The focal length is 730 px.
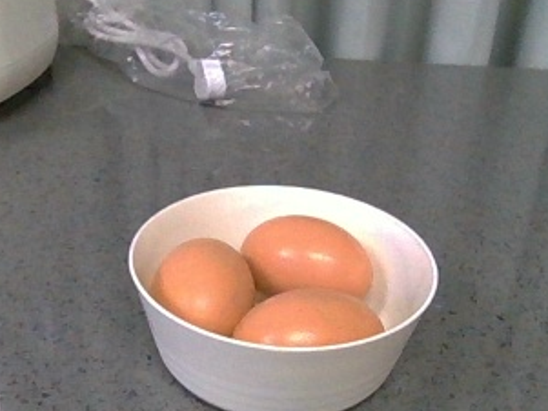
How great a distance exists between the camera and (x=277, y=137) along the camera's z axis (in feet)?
1.719

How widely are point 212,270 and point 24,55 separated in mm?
310

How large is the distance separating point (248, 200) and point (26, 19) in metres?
0.275

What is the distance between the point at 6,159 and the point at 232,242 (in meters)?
0.214

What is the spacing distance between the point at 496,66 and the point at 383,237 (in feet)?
1.436

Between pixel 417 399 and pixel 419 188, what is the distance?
19.8 centimetres

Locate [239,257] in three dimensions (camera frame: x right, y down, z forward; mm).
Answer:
(-15, 22, 298)

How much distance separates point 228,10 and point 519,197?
34.7cm

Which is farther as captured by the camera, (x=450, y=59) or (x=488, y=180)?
(x=450, y=59)

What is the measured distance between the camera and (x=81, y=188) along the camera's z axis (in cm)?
43.3

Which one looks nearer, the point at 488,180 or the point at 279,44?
the point at 488,180

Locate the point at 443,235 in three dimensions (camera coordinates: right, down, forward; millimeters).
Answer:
(91, 17, 407)

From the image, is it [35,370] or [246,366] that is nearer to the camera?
[246,366]

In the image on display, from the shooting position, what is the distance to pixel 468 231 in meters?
0.413

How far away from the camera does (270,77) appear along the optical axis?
568 mm

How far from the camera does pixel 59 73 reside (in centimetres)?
62.4

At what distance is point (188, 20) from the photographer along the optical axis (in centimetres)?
59.1

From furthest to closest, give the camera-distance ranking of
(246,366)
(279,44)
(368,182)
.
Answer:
1. (279,44)
2. (368,182)
3. (246,366)

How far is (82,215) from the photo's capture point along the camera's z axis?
40.3 cm

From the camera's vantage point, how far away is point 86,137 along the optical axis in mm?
504

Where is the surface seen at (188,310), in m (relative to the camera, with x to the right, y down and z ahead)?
(-0.032, 0.039, 0.268)

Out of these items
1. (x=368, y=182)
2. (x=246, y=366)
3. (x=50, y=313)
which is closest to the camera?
(x=246, y=366)

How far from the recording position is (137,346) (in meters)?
0.301
